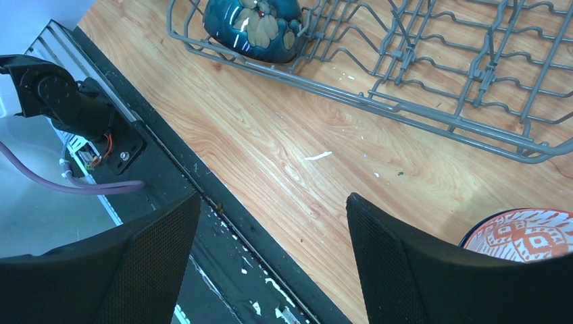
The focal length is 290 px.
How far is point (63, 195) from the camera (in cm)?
48.0
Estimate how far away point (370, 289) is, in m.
0.11
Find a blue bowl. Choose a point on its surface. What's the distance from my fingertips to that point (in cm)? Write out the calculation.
Where the fingertips would meet: at (272, 198), depth ~ 14.9 cm
Blue bowl: at (255, 26), depth ~ 30.0 cm
Ahead = object depth - fingertip depth = 30.0 - 14.9 = 15.1 cm
Right of the fingertips ~ -2.3 cm
Down from the fingertips ~ -15.8 cm
Total distance = sqrt(ahead**2 + right**2 + down**2) = sqrt(15.1**2 + (-2.3)**2 + (-15.8)**2) = 22.0 cm
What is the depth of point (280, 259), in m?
0.35
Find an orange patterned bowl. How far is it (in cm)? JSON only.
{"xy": [524, 235], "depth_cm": 24.5}
